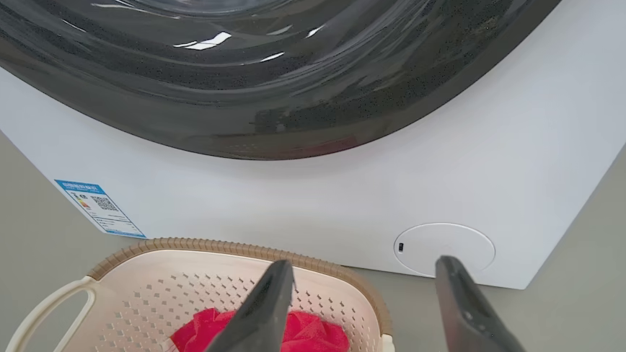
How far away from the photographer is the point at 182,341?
1.314 feet

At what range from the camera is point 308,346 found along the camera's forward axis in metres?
0.314

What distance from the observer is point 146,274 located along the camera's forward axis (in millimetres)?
370

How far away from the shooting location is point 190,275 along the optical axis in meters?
0.385
